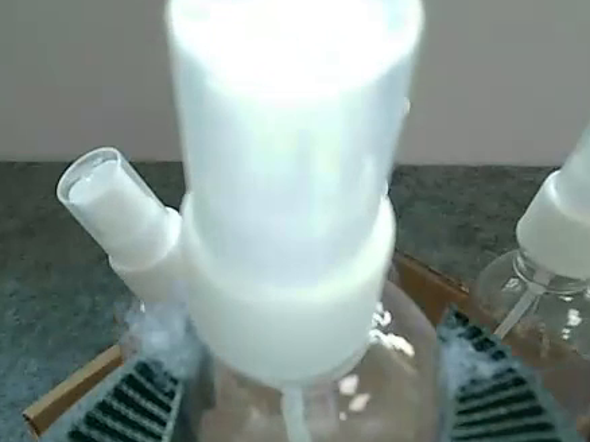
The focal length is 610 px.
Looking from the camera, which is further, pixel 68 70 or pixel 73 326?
pixel 68 70

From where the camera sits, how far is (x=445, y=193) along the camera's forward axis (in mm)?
350

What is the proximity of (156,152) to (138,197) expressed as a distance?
0.264 m

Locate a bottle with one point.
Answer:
(287, 156)

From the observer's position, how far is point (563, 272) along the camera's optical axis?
15.9 cm

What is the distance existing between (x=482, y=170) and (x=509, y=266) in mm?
205

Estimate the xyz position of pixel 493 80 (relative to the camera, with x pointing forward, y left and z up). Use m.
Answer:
(0.341, -0.107, 0.076)

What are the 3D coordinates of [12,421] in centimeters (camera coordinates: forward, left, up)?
(25.4, 12.2, -8.6)

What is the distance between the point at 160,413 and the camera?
0.093 metres

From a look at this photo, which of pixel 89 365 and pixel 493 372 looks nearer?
pixel 493 372

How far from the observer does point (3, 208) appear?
37.2 centimetres

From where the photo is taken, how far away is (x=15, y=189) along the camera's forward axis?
15.23 inches

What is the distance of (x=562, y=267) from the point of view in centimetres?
15.7

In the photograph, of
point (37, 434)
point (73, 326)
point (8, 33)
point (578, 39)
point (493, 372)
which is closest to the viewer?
point (493, 372)

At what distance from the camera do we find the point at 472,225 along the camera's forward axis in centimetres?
32.8

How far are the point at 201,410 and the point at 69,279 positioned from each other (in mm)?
245

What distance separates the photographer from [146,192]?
5.71 inches

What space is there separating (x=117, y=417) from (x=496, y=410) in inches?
2.22
